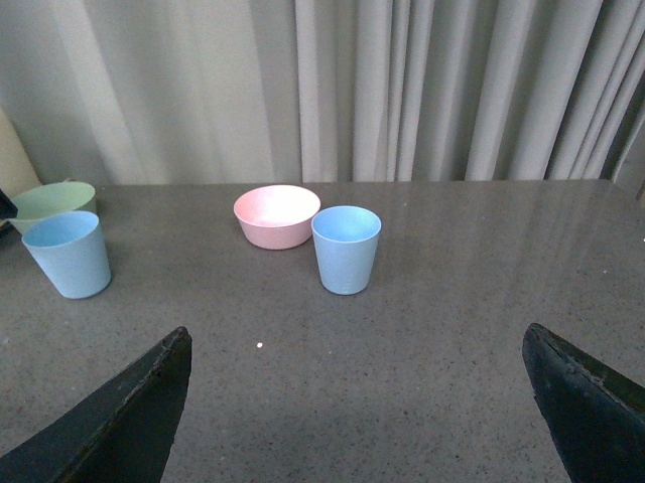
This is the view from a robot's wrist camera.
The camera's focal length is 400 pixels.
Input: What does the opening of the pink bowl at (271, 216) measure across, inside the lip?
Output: 11.0 centimeters.
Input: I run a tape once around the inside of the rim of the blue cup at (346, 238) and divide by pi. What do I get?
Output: 6.9 centimeters.
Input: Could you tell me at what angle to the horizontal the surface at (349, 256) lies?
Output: 82 deg.
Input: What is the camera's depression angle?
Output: 33 deg.
